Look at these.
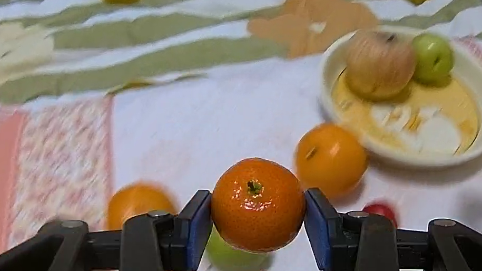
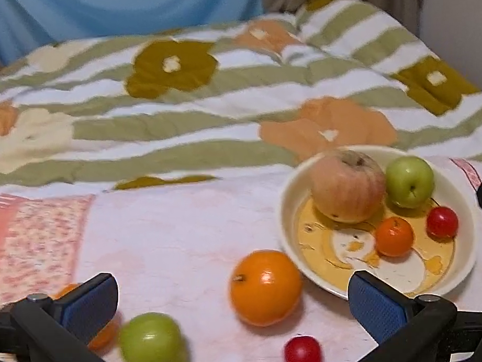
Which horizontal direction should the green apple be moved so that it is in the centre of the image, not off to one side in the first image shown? Left.
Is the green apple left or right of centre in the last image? Left.
